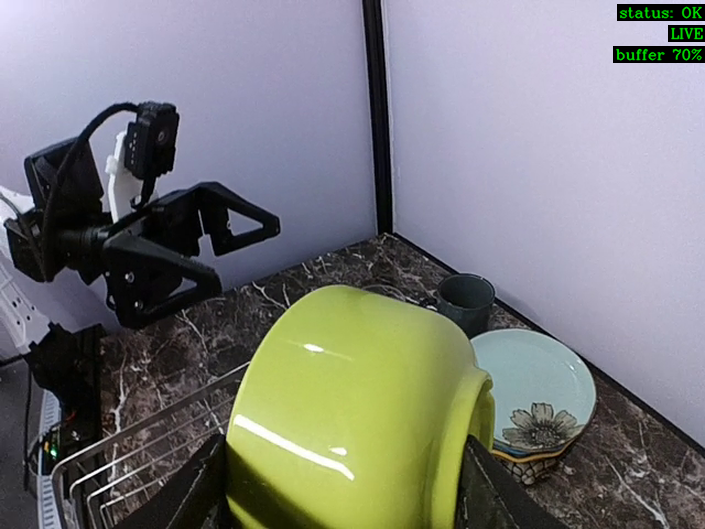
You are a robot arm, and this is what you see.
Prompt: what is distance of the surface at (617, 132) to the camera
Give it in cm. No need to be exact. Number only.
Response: 38

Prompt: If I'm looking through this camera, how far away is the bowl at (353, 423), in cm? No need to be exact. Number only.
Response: 8

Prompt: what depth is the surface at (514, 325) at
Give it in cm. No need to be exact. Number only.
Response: 60

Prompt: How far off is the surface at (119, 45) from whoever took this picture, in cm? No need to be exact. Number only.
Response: 50

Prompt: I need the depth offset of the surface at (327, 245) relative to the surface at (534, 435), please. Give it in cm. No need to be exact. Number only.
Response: 55

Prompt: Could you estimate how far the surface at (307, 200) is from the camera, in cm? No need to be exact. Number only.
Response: 83

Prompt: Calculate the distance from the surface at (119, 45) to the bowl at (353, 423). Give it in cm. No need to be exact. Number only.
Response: 70

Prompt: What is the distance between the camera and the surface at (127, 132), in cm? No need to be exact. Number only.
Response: 22

